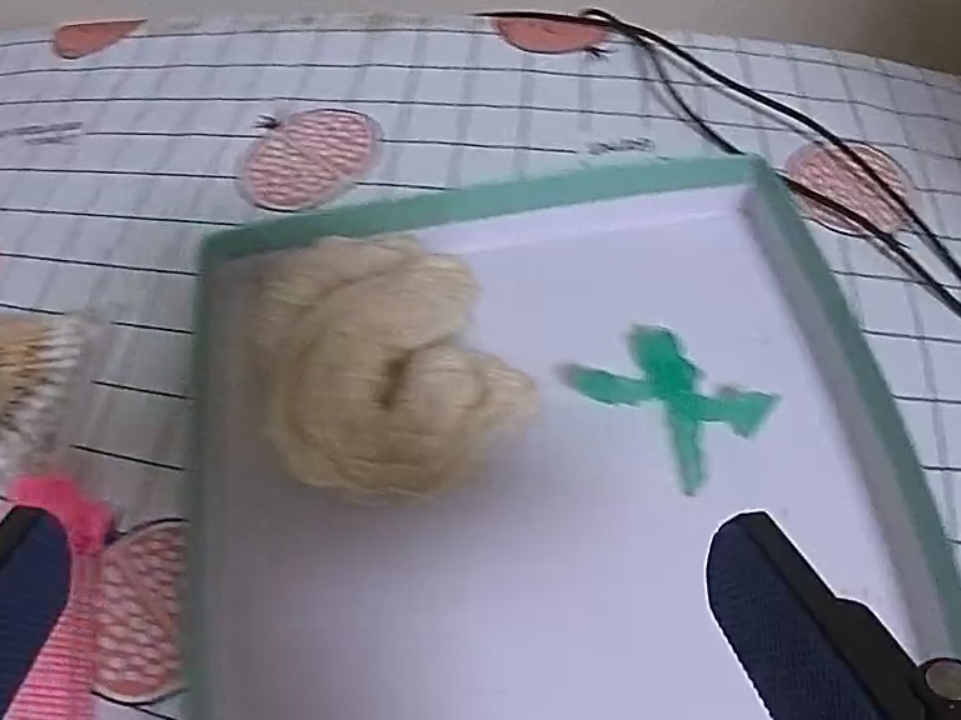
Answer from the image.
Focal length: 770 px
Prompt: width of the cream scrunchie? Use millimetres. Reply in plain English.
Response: Side to side, the width of the cream scrunchie is about 73 millimetres.

